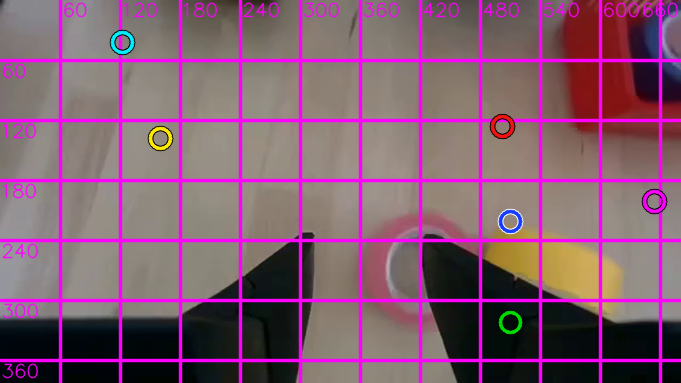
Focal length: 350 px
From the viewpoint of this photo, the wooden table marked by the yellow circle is 21 cm away.
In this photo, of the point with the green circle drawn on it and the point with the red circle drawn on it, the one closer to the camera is the point with the green circle drawn on it.
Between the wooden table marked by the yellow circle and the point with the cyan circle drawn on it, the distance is 7 cm.
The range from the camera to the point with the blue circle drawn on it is 21 cm.
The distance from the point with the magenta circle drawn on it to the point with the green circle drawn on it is 23 cm.
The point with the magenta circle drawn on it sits 22 cm from the camera.
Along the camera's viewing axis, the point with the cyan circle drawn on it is 22 cm out.
